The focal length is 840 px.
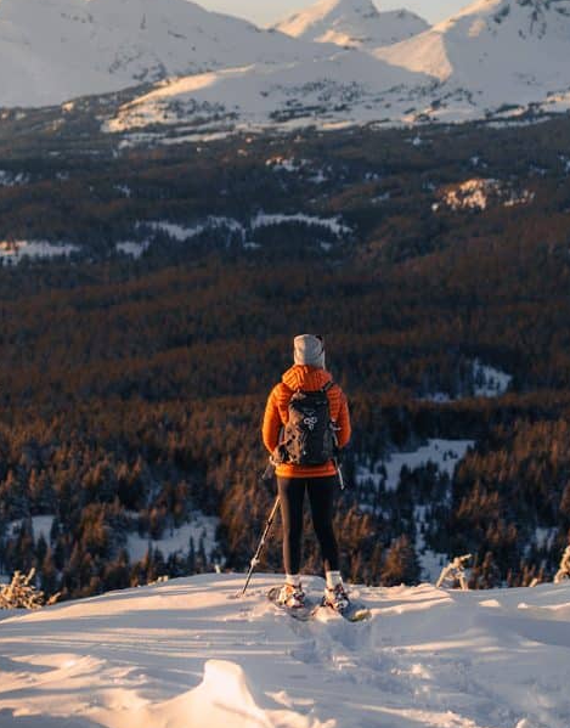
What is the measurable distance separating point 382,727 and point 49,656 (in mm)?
3835

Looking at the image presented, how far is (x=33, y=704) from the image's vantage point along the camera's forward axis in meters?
7.42

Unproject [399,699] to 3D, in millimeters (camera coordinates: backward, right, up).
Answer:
(-7506, 995, -2890)

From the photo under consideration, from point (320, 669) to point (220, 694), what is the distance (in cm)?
162

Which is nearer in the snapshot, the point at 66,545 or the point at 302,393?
the point at 302,393

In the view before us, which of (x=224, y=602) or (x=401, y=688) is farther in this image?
(x=224, y=602)

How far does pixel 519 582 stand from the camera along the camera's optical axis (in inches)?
2879

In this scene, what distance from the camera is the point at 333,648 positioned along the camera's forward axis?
8.90 meters

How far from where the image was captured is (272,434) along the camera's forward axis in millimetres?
10330

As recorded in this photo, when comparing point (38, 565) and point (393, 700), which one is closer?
point (393, 700)

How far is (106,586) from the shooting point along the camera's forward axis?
6969 cm

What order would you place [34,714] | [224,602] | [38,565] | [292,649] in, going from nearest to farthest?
[34,714] < [292,649] < [224,602] < [38,565]

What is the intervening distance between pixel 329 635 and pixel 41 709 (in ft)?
10.6

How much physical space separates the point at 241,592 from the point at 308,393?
127 inches

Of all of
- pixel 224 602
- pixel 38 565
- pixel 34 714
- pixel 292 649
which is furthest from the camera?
pixel 38 565

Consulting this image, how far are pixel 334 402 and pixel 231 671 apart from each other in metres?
3.85

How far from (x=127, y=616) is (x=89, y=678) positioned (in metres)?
3.05

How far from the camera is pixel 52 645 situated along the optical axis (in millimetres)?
9455

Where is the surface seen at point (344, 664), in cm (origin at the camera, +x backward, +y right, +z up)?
(-842, 59, -291)

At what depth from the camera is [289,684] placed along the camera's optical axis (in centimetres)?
759

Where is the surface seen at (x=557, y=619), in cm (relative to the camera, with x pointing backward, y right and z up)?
(-991, 316, -294)

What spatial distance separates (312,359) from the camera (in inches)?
395

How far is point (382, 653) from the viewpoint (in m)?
8.76
